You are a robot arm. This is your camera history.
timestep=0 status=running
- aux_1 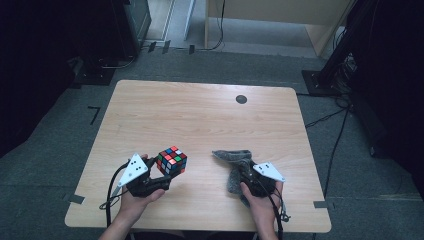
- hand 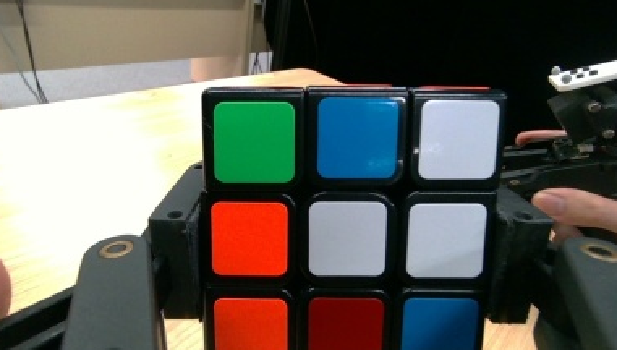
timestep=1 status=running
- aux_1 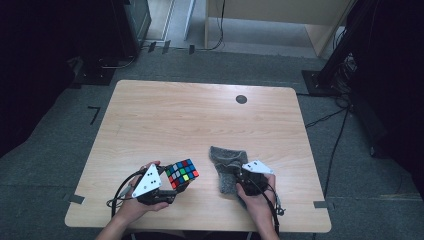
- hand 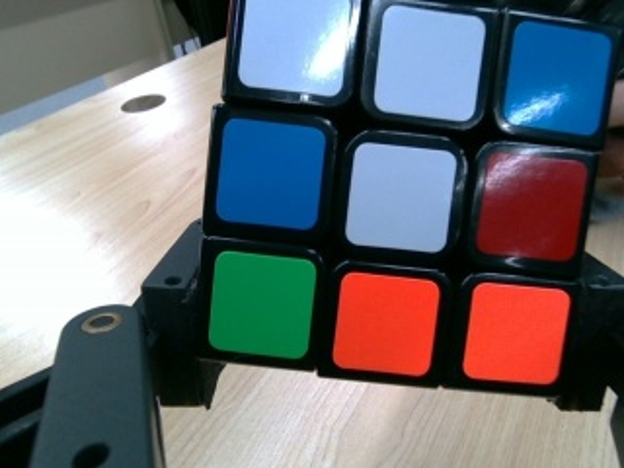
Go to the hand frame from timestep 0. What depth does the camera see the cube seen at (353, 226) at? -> around 3.0 inches
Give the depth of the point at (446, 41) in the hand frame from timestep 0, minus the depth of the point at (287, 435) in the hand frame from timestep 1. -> 39.0 inches
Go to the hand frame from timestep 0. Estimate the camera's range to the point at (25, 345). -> around 2.3 inches
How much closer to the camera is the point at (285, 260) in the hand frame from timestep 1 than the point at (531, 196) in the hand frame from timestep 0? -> 6.5 inches
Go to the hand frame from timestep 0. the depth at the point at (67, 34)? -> around 50.5 inches
